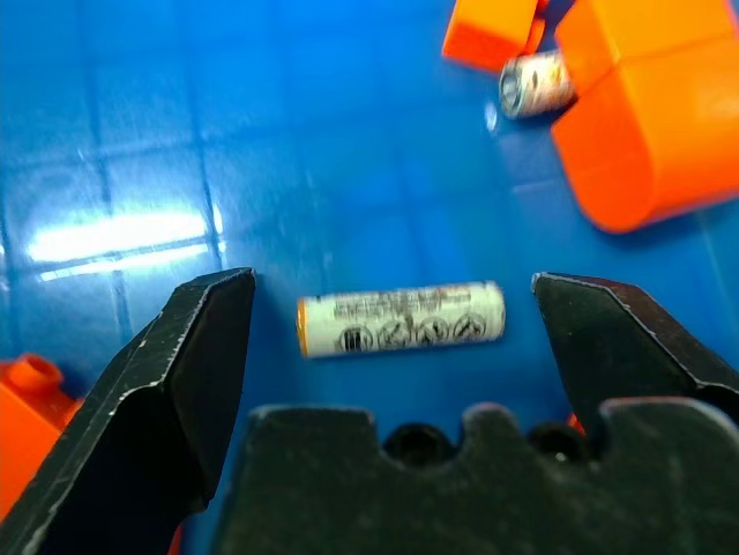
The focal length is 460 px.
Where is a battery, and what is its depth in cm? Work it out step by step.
Position in the image: (401, 320)
Edges: (297, 329), (504, 308)
Size in the image = √((504 − 297)² + (329 − 308)²) = 208 px
True size ≈ 4.4 cm
Depth = focal length × true size / size in the image = 460 × 4.4 / 208 = 9.7 cm
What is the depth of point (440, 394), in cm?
10.5
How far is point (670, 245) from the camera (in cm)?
11.5
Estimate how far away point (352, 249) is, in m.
0.111
